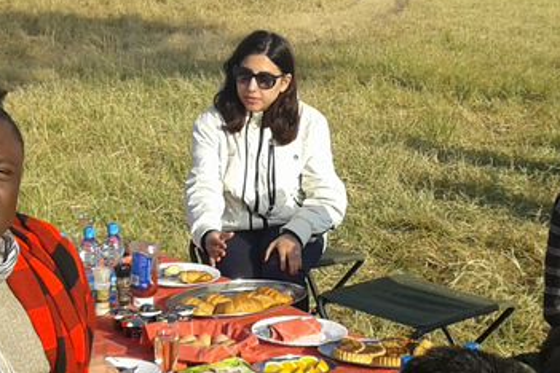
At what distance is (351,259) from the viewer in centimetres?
530

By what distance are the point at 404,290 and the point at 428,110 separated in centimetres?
684

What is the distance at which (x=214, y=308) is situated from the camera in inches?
148

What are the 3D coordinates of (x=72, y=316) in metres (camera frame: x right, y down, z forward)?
(-0.52, 0.33, 2.59)

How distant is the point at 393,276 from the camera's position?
200 inches

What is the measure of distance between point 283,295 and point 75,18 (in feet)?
66.6

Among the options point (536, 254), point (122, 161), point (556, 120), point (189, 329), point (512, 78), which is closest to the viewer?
point (189, 329)

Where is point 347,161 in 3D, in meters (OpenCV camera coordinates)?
(0.61, -0.22, 9.21)

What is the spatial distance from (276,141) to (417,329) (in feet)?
4.55

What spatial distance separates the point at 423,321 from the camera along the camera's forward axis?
13.8 ft

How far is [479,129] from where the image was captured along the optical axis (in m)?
11.0

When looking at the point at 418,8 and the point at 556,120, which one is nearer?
the point at 556,120

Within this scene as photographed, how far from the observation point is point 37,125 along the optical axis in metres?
10.3

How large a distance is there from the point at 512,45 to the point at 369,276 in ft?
44.3

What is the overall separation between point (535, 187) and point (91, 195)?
143 inches

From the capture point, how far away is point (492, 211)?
7.72 m

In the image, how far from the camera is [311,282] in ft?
16.8

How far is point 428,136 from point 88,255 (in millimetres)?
6796

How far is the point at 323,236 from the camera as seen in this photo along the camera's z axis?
524 centimetres

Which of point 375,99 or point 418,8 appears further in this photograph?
point 418,8

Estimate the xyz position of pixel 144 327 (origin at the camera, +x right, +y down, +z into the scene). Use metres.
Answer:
(-0.47, 0.49, 3.51)

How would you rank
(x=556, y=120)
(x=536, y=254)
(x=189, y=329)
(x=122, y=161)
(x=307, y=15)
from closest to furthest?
(x=189, y=329) → (x=536, y=254) → (x=122, y=161) → (x=556, y=120) → (x=307, y=15)

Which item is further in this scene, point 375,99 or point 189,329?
point 375,99
